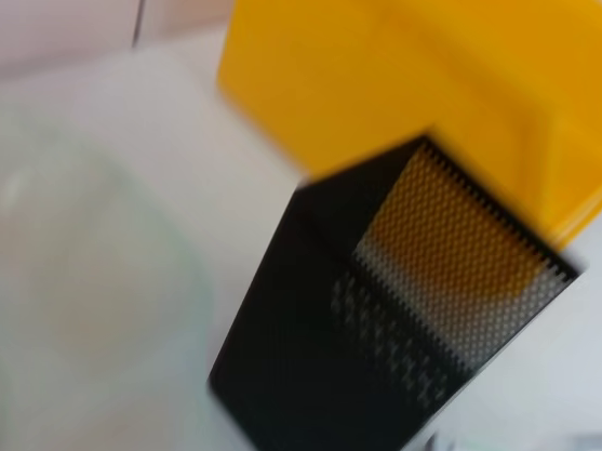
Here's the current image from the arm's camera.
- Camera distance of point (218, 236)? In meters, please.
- 0.301 meters
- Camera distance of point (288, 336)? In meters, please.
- 0.215 meters
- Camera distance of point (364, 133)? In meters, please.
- 0.323 meters
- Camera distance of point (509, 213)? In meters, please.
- 0.186 meters
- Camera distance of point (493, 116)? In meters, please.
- 0.278 meters
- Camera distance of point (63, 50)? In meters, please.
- 0.351 meters
